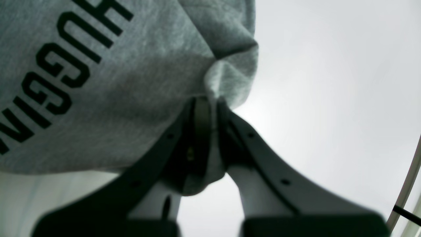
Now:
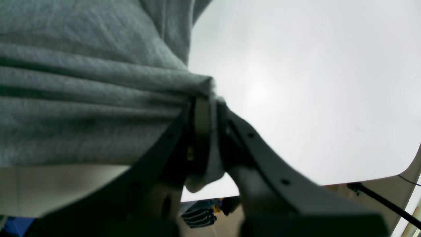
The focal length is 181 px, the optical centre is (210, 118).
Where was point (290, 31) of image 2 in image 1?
[297, 137]
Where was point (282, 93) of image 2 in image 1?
hidden
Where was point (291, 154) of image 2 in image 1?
hidden
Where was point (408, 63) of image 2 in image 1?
[377, 168]
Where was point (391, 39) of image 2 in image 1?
[366, 150]
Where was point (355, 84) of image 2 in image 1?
[338, 179]
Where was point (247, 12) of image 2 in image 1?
[271, 122]
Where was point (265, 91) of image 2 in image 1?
hidden
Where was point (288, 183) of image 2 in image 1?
on the gripper
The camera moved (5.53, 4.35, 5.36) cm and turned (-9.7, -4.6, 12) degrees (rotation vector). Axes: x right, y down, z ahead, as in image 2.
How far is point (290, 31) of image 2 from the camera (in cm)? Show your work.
Same point in image 1: (297, 137)
Lens distortion: small
With the camera's turn undone = (297, 137) rotated by (9.7, 4.6, -12) degrees = (315, 86)
Disparity in y = 86 - 31 = 55 px
Pixels from centre = 86 - 118 = -32 px
Depth = (focal length * move down - pixels from centre * move ahead) / disparity = (181 * 4.35 - (-32) * 5.36) / 55 = (787.35 - (-171.52)) / 55 = 958.87 / 55 = 17.4 cm
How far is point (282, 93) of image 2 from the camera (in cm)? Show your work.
Same point in image 1: hidden, so can't triangulate
Estimated depth: about 19.1 cm
